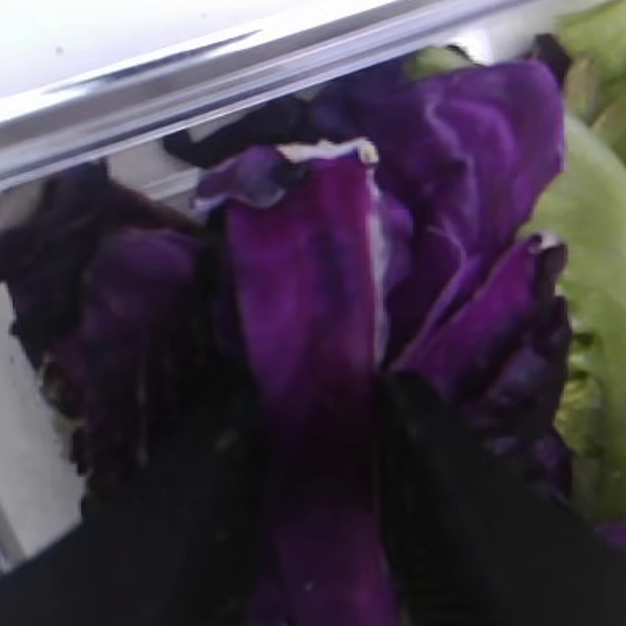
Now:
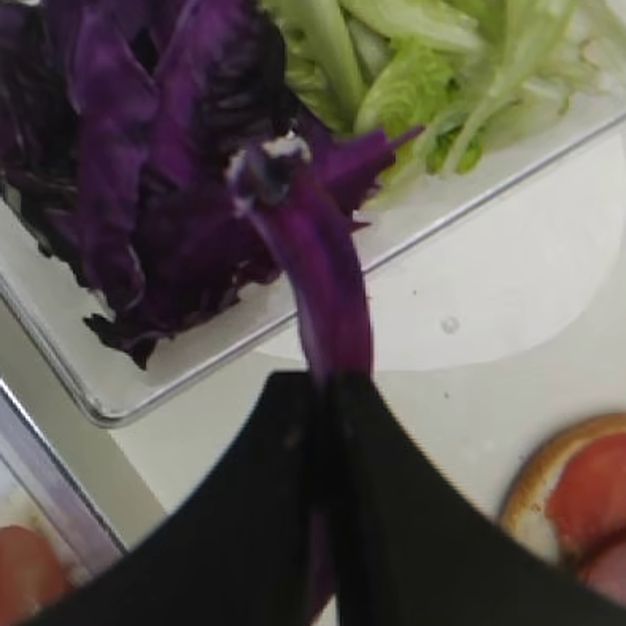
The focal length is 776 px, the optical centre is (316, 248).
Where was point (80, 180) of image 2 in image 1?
hidden
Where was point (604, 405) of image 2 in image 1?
out of view
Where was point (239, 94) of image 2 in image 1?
[493, 429]
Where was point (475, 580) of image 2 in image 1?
on the gripper
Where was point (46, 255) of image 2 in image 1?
hidden
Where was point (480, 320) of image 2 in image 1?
out of view
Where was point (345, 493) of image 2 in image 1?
on the gripper
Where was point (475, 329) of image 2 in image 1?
out of view
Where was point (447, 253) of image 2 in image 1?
out of view
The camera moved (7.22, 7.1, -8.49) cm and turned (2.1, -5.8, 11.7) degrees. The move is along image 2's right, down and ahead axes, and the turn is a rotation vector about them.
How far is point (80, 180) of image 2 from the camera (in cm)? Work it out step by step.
Match in image 1: hidden, so can't triangulate
Depth by eye ≈ 21.5 cm
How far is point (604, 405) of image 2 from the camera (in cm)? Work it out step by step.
Match in image 1: out of view, so can't triangulate
Depth by eye ≈ 28.0 cm
